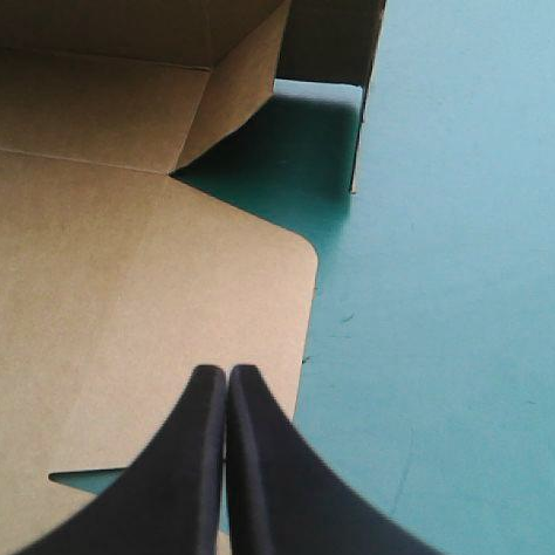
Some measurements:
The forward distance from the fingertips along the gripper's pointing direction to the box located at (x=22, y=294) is 17 centimeters.
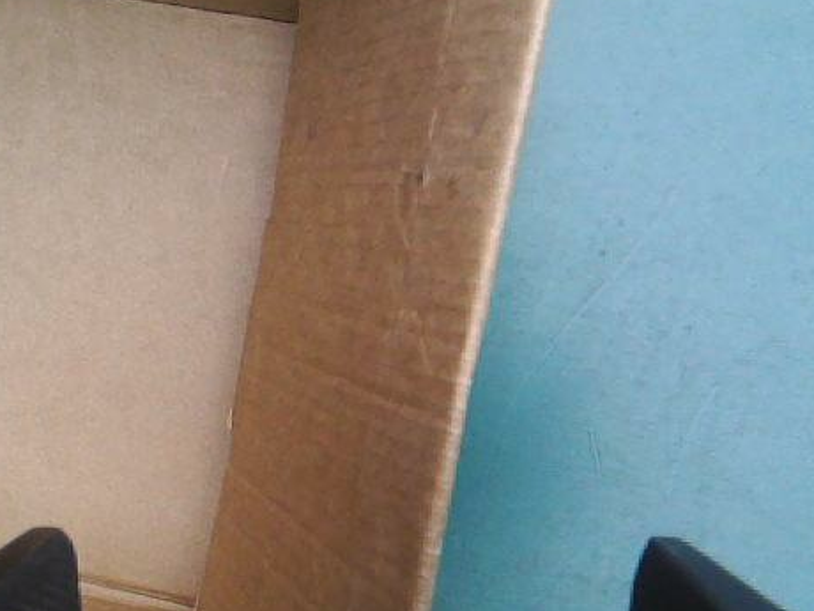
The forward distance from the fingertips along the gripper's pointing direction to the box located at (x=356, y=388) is 6 centimeters.
